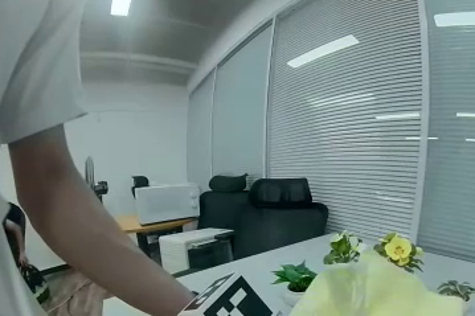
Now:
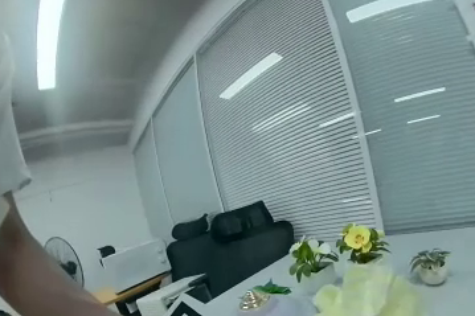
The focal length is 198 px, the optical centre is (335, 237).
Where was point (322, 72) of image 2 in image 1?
[400, 68]
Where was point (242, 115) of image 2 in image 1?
[308, 88]
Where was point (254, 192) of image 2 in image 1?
[300, 166]
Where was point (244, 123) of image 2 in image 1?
[306, 95]
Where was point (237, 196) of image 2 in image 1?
[282, 166]
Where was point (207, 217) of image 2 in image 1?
[247, 177]
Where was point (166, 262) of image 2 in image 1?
[196, 208]
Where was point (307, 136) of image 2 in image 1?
[368, 125]
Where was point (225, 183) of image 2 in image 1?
[274, 150]
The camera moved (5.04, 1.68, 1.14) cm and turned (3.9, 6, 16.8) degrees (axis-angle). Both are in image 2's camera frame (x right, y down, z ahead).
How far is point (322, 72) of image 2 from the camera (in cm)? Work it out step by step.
Same point in image 1: (400, 68)
Lens distortion: too large to triangulate
Depth ≈ 76.7 cm
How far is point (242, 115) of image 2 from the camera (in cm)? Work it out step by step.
Same point in image 1: (308, 88)
Lens distortion: too large to triangulate
Depth ≈ 102.8 cm
